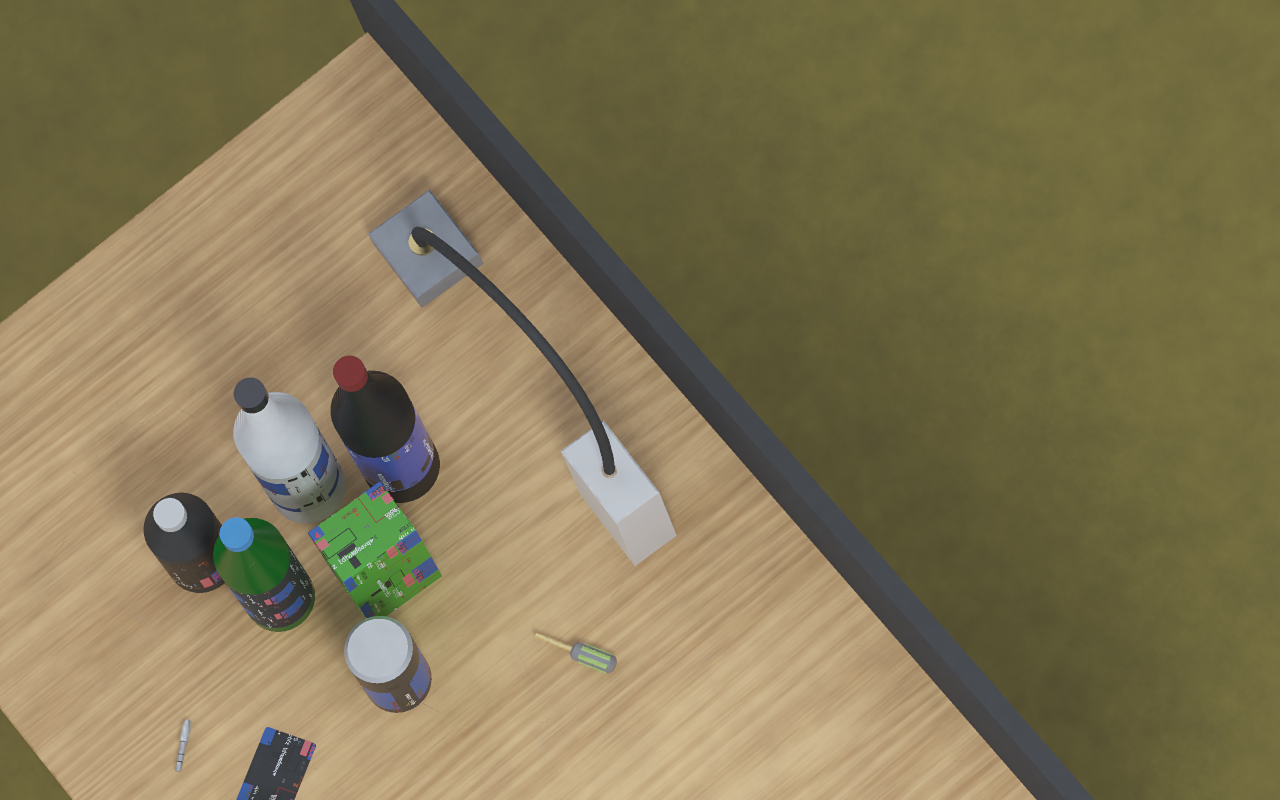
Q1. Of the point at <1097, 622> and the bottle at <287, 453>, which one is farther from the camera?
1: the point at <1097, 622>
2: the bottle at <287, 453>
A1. 1: the point at <1097, 622>

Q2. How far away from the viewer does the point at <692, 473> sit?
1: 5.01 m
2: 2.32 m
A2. 1: 5.01 m

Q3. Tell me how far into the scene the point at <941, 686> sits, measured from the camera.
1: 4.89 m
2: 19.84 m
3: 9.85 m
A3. 1: 4.89 m

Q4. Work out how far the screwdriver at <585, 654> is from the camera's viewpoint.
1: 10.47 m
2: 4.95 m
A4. 2: 4.95 m

